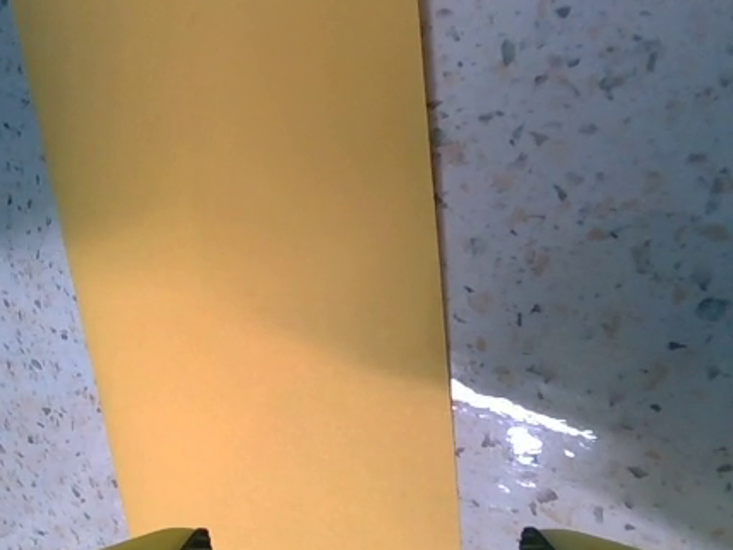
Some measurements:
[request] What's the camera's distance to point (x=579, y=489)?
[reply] 10.5 cm.
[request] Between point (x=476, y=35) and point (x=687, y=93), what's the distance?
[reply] 3.0 cm.
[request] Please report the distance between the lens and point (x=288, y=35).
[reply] 11.6 cm.
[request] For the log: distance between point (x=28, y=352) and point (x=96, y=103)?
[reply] 8.2 cm.
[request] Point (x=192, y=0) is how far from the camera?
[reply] 12.6 cm.
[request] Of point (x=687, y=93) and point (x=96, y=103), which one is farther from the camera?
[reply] Point (x=96, y=103).
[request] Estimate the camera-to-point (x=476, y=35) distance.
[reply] 9.8 cm.
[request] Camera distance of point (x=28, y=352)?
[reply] 18.8 cm.
